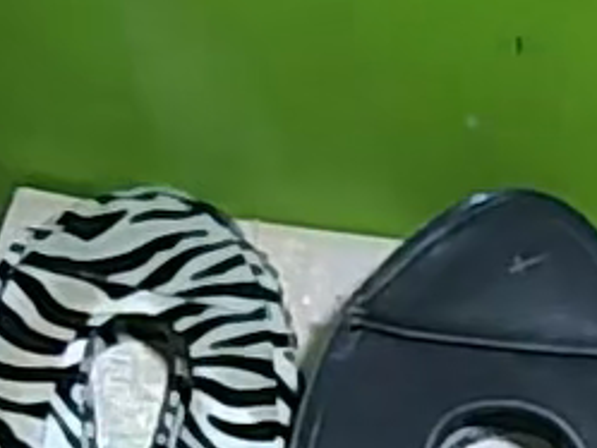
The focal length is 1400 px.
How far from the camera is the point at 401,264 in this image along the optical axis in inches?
25.82

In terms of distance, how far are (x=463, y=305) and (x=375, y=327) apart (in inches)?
1.66

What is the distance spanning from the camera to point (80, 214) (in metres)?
0.697

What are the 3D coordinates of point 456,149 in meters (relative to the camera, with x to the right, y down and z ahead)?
(0.078, -0.037, 0.689)

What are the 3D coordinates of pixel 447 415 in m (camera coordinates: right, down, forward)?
(0.068, 0.089, 0.641)

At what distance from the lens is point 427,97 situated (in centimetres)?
66.0

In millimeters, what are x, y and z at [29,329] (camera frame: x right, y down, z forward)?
(-125, 50, 676)

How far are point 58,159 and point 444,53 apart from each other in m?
0.254

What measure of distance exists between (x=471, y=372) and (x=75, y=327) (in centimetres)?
18.8

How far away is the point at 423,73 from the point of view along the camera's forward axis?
2.115 ft

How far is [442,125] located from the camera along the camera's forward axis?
0.676 m

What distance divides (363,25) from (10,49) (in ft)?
0.612

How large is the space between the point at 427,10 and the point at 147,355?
0.793ft

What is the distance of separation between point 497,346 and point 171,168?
218 millimetres

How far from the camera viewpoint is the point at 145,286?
68.6 cm

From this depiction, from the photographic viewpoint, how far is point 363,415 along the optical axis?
0.641 metres

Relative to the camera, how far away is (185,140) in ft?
2.445

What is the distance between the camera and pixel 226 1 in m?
0.641
